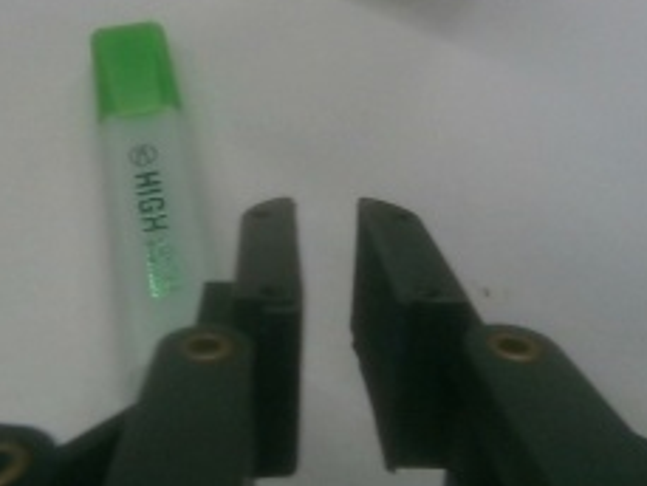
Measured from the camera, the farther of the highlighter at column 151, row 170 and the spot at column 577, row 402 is the highlighter at column 151, row 170.
